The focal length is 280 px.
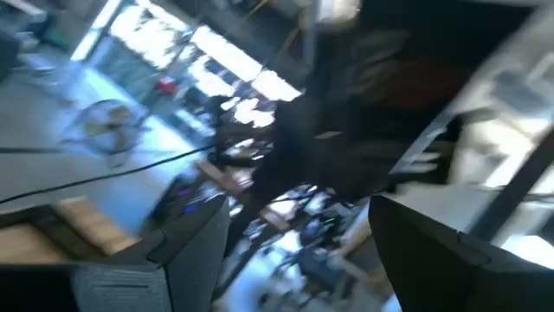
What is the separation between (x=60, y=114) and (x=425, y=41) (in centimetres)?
395.0

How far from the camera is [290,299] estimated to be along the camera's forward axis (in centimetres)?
275.3

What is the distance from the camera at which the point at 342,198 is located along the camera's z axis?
0.437 ft

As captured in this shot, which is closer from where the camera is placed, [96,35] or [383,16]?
[383,16]

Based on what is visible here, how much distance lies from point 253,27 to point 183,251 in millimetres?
4473

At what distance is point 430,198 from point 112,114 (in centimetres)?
411.9

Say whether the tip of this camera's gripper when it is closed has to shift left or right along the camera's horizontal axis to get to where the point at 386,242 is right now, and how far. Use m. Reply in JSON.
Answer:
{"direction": "right", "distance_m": 0.025}

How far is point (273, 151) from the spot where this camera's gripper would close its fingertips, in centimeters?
8.9

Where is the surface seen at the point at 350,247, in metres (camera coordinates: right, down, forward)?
(0.691, 0.859, 2.710)

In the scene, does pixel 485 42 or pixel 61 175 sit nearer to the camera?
pixel 485 42

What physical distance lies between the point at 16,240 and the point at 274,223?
141.7cm

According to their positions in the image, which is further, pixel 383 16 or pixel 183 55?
pixel 183 55

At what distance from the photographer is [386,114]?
103mm

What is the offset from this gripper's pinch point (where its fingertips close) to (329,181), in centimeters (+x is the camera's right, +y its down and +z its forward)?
(1.4, -0.8, 2.2)

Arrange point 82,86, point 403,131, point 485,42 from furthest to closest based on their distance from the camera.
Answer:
point 82,86 → point 403,131 → point 485,42

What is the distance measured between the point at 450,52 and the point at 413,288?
2.70 inches

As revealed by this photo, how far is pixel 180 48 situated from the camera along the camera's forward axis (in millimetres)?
4038

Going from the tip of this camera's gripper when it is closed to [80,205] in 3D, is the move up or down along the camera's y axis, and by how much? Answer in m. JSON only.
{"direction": "down", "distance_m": 0.105}

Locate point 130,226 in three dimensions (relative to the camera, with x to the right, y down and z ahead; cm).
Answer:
(-117.3, 53.6, 219.9)

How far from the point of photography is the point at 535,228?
3.56 metres

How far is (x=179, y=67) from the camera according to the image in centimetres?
404.6

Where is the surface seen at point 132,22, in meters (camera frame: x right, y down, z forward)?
(-2.109, -1.958, 4.011)

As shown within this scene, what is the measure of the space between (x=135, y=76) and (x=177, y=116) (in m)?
0.83

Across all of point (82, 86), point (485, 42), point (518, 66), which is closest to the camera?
point (485, 42)

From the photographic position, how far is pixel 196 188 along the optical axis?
1.91 m

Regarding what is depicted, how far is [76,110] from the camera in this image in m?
3.47

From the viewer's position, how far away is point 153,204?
2.71 metres
